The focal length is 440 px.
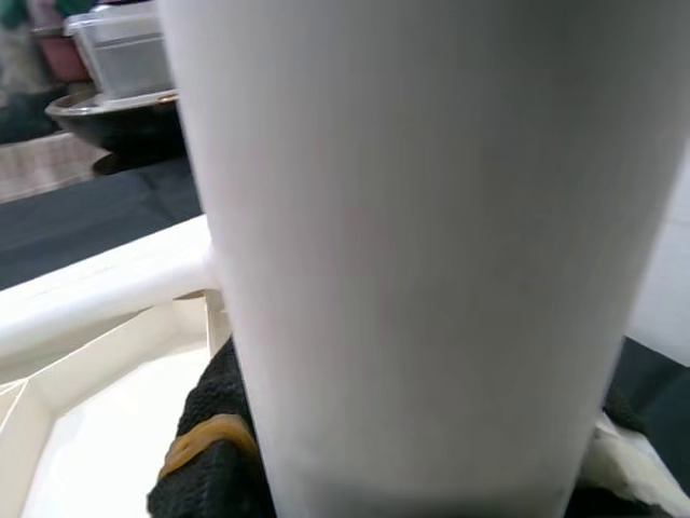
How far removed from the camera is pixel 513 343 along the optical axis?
0.05 meters

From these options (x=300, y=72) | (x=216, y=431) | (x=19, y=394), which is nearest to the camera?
(x=300, y=72)

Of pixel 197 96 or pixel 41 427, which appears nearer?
pixel 197 96

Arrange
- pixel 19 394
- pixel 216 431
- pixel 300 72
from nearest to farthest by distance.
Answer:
1. pixel 300 72
2. pixel 216 431
3. pixel 19 394

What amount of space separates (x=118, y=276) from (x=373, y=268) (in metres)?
0.30

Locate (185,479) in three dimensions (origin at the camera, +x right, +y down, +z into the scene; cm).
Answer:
(-2.2, 3.1, 6.0)

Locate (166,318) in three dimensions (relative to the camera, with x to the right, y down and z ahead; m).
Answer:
(-0.125, 0.046, 0.306)

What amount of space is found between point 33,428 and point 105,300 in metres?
0.09

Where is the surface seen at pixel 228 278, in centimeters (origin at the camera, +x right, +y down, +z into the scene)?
(-1.6, 0.3, 5.8)

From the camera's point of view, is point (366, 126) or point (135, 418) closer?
point (366, 126)

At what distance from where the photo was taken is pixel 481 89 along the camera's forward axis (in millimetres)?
39

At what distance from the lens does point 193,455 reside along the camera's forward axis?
0.06 m

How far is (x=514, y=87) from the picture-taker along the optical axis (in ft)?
0.13

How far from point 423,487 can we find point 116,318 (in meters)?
0.29

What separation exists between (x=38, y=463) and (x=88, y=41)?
0.68 m

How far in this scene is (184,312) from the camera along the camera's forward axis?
30.7 centimetres

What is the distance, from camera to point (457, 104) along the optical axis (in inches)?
1.55

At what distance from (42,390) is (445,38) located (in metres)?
0.31

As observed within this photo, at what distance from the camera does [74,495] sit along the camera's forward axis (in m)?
0.22

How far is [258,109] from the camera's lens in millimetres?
43

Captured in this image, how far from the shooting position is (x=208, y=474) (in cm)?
6.0
